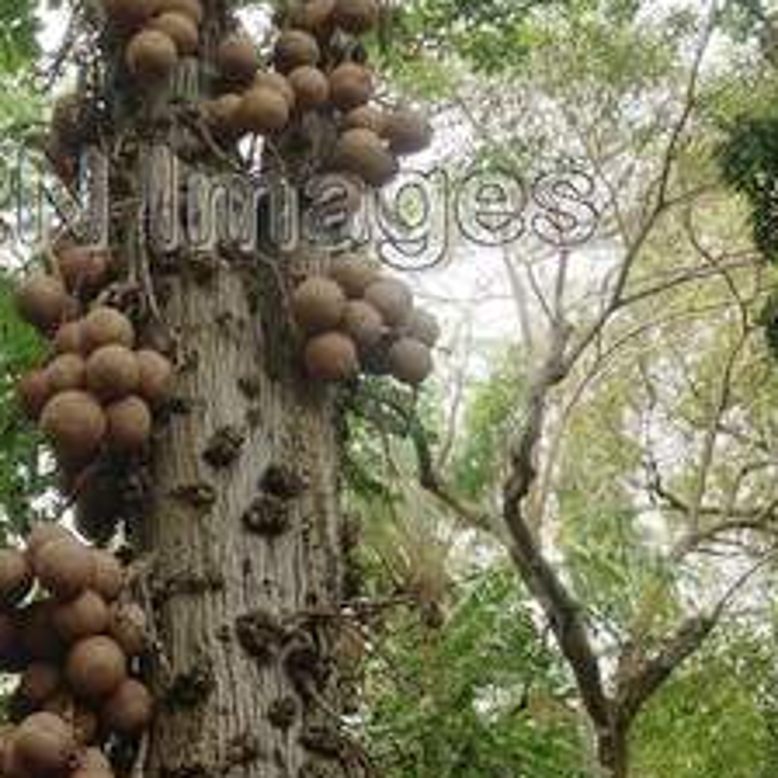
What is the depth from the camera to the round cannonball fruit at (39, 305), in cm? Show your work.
Opposite edges: (43, 268), (43, 334)
Real size across the line of sight ≈ 10.2 cm
Size in the image = 334 - 268 = 66 px
Focal length ≈ 1440 px
Distance = focal length · real size / size in the image = 1440 · 10.2 / 66 = 222.5 cm
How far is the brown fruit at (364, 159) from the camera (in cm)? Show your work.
Opposite edges: (333, 160), (395, 160)
Real size across the line of sight ≈ 10.9 cm
Size in the image = 395 - 333 = 62 px
Distance = focal length · real size / size in the image = 1440 · 10.9 / 62 = 253.2 cm
